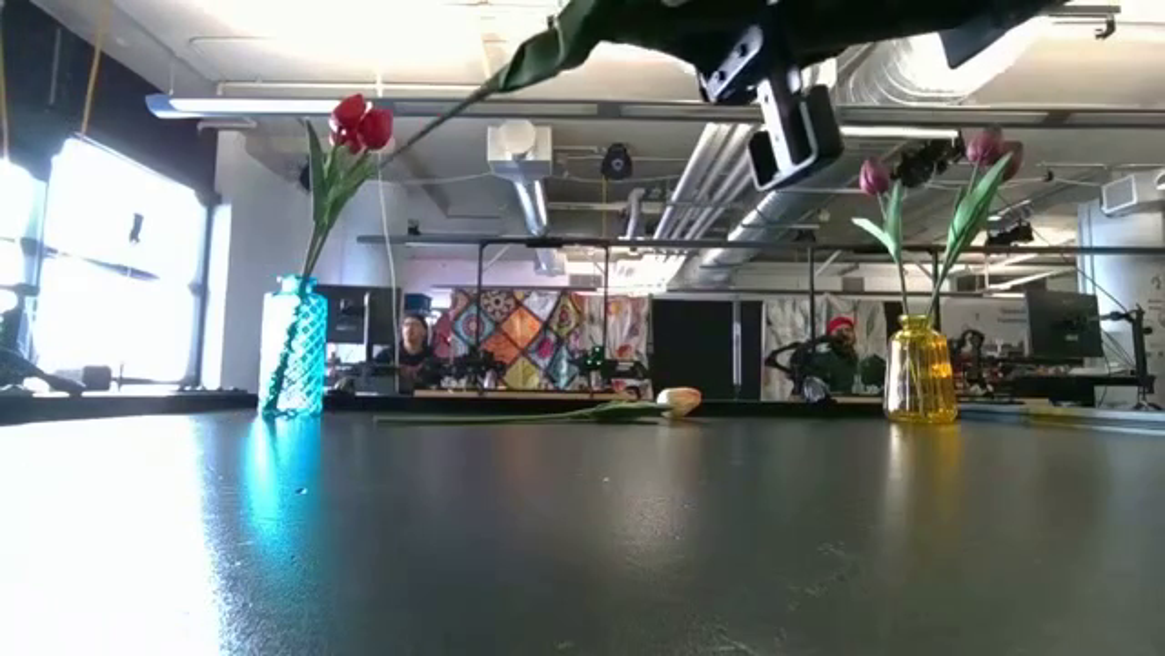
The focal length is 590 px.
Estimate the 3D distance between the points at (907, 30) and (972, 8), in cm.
3.4
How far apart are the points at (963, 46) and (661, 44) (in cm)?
16.9
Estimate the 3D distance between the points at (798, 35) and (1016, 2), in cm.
14.1
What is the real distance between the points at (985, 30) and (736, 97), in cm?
12.7
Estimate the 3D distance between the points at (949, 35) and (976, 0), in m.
0.024
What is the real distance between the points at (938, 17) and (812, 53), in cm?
6.1
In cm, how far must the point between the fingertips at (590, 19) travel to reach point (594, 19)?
0.7
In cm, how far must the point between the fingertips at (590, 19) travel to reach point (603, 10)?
0.7
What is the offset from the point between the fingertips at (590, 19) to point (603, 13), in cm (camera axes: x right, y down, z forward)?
0.6, 0.1, -0.6
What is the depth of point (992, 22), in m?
0.299
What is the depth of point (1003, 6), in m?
0.297
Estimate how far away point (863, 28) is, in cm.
29.4
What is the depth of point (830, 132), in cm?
26.0
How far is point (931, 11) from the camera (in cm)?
29.7
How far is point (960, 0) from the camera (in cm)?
29.7
